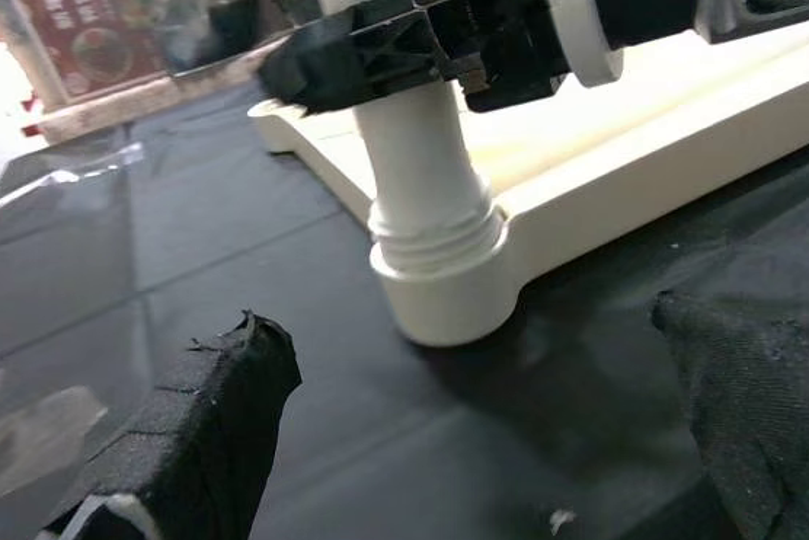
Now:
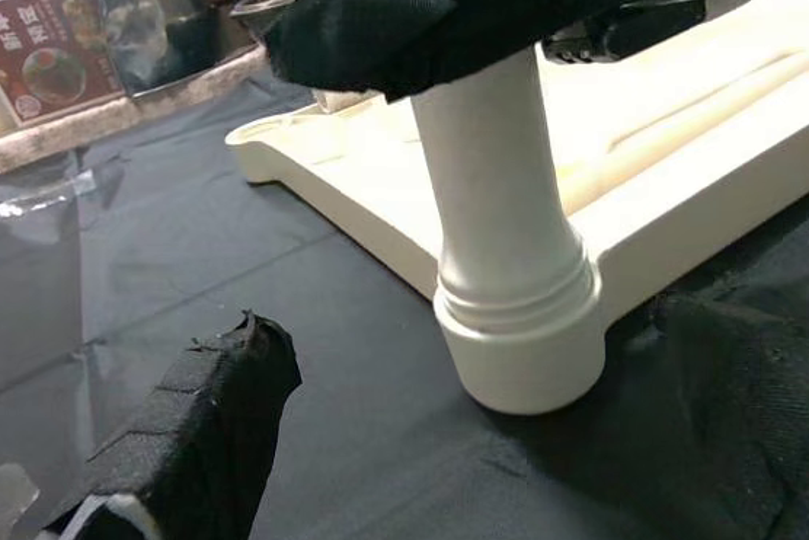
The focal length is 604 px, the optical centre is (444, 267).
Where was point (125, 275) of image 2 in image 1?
[172, 235]
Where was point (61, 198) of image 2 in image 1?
[113, 167]
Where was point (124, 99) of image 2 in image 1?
[166, 79]
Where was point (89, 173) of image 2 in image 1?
[138, 145]
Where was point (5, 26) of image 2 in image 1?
[58, 6]
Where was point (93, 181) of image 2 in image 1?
[142, 152]
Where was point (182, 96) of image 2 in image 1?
[221, 77]
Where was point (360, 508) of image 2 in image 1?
[381, 427]
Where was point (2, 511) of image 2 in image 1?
[73, 423]
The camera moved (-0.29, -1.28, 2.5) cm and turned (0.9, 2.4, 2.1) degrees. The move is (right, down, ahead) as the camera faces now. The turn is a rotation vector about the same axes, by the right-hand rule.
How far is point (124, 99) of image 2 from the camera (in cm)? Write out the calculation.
Match in image 1: (166, 79)
Lens distortion: small
Without the rotation = (166, 79) rotated by (-0.9, -2.4, -2.1) degrees = (129, 97)
Disparity in x = 129 - 124 = 5 px, too small to triangulate
Depth by eye ≈ 100.2 cm
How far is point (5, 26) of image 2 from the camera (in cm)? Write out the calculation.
Match in image 1: (58, 6)
Lens distortion: small
Without the rotation = (58, 6) rotated by (-0.9, -2.4, -2.1) degrees = (15, 25)
Disparity in x = 15 - 5 = 10 px
Pixels from centre = 15 - 444 = -429 px
Depth = (focal length * move right - pixels from centre * move ahead) / disparity = (604 * (-0.29) - (-429) * 2.5) / 10 = (-175.16 - (-1072.5)) / 10 = 897.34 / 10 = 89.7 cm
